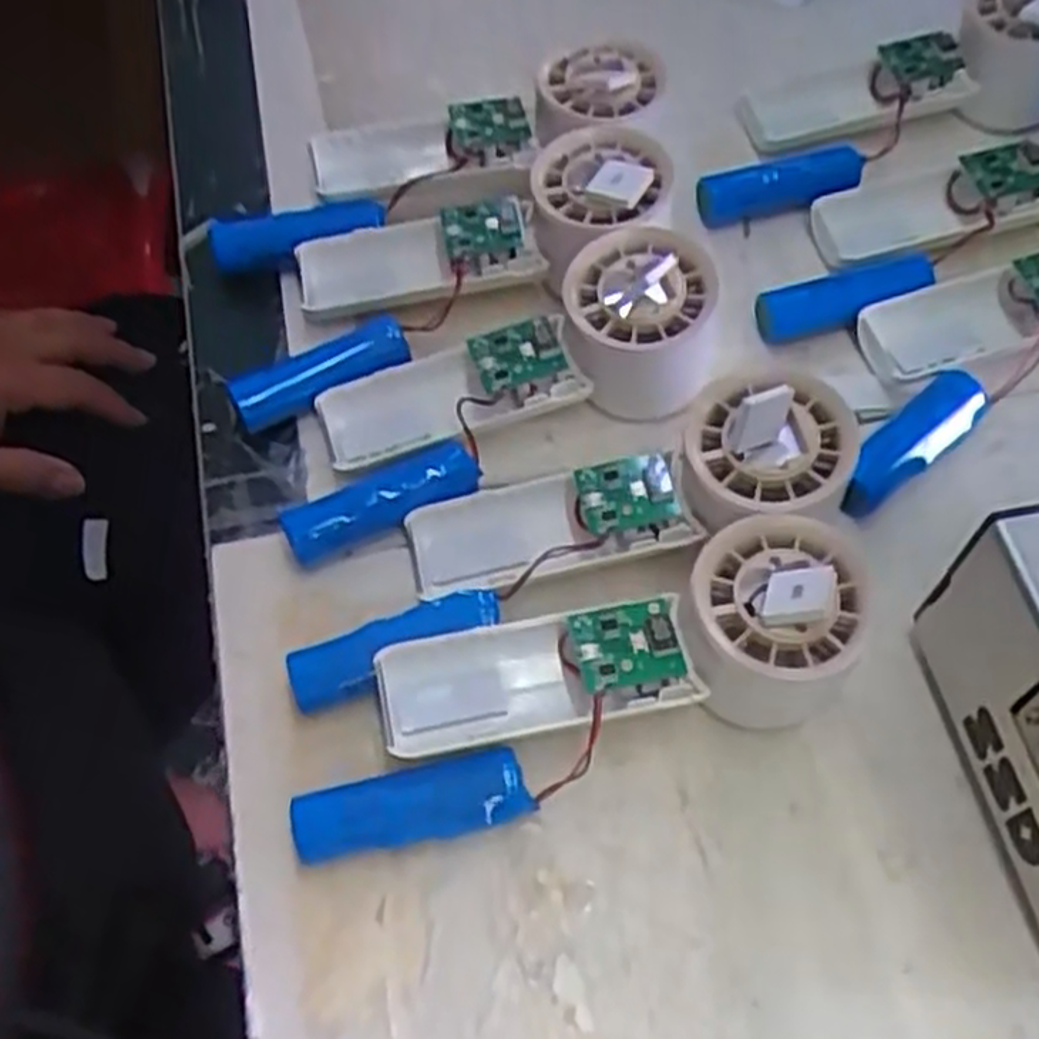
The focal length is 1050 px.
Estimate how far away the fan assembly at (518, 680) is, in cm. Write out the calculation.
Opposite edges: (291, 800), (866, 603)
True span ≈ 19.5 cm
Apparent span = √((866 - 291)² + (800 - 603)²) = 608 px
Depth = focal length · true span / apparent span = 1050 · 19.5 / 608 = 33.7 cm
